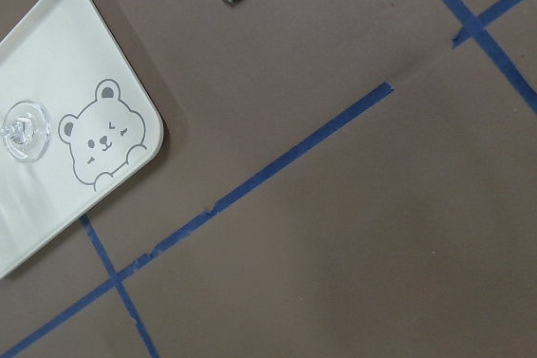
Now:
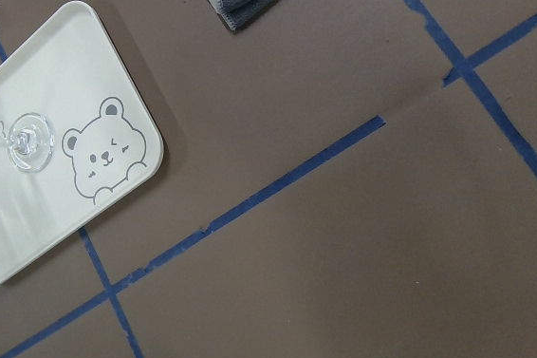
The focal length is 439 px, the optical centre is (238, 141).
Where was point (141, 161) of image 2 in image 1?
[141, 144]
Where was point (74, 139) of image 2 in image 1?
[71, 124]
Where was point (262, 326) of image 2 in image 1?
[273, 306]
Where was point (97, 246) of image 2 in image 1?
[100, 233]
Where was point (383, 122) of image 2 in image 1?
[391, 89]
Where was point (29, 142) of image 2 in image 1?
[25, 131]
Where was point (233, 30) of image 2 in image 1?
[230, 2]
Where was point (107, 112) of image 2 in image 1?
[103, 95]
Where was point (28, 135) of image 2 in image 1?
[24, 123]
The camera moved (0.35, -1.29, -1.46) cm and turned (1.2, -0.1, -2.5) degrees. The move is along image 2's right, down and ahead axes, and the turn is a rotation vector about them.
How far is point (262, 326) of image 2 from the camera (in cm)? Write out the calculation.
In image 1: (273, 306)
Lens distortion: small
Corrected for the turn = (273, 306) rotated by (-1.2, 0.1, 2.5) degrees = (267, 318)
Shift in y = 318 - 326 = -8 px, too small to triangulate
Depth ~ 39.3 cm
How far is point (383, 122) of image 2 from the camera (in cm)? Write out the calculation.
In image 1: (391, 89)
Lens distortion: small
Corrected for the turn = (391, 89) rotated by (-1.2, 0.1, 2.5) degrees = (393, 105)
Shift in y = 105 - 122 = -17 px
Pixels from centre = 105 - 141 = -36 px
Depth = (focal length * move down - pixels from centre * move ahead) / shift = (439 * (-1.29) - (-36) * (-1.46)) / (-17) = (-566.31 - 52.56) / (-17) = -618.87 / (-17) = 36.4 cm
